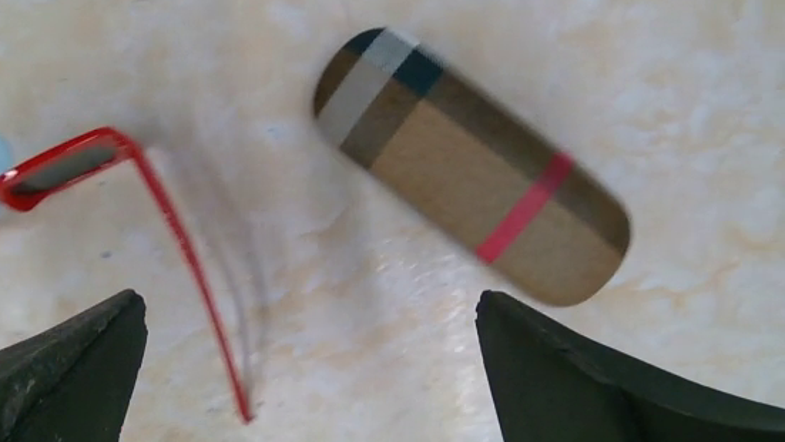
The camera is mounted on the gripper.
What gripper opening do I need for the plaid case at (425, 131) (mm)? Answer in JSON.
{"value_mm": 56}
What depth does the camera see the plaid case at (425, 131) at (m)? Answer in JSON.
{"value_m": 0.240}
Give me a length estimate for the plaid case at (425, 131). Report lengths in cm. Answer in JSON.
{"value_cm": 15.7}
